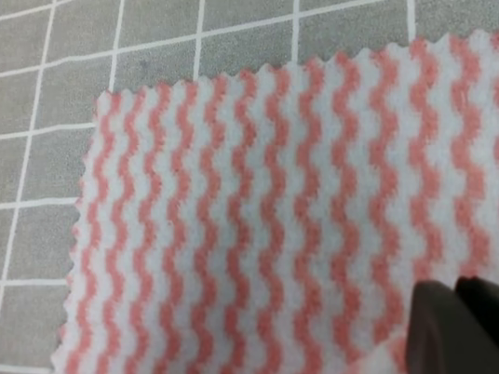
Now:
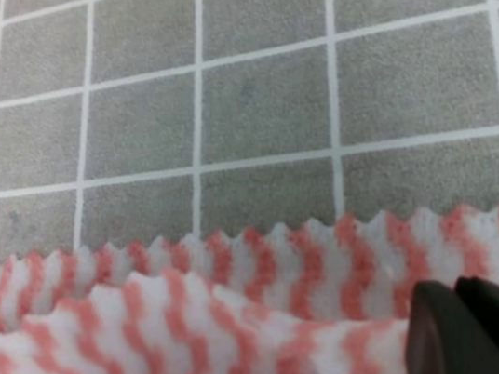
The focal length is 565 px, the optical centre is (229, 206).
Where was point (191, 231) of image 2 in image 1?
[290, 59]
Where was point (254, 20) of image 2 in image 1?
out of view
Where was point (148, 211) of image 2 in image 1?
[255, 49]
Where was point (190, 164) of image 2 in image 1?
[290, 12]
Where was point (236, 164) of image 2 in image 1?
[329, 8]
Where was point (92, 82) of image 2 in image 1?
out of view
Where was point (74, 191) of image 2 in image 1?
[194, 40]
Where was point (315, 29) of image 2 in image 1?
out of view
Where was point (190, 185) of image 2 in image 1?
[290, 27]
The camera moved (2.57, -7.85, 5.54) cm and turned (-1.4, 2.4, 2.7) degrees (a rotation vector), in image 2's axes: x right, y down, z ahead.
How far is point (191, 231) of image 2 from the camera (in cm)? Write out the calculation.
In image 1: (290, 59)
Lens distortion: small
With the camera's turn undone = (290, 59) rotated by (1.4, -2.4, -2.7) degrees = (259, 43)
Parallax in y = 43 - 231 = -188 px
Pixels from centre = 43 - 206 = -163 px
Depth = (focal length * move down - pixels from centre * move ahead) / parallax = (565 * (-7.85) - (-163) * 5.54) / (-188) = (-4435.25 - (-903.02)) / (-188) = -3532.23 / (-188) = 18.8 cm
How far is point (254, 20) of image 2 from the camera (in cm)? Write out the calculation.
In image 1: out of view, so can't triangulate
Estimated depth: about 20.0 cm
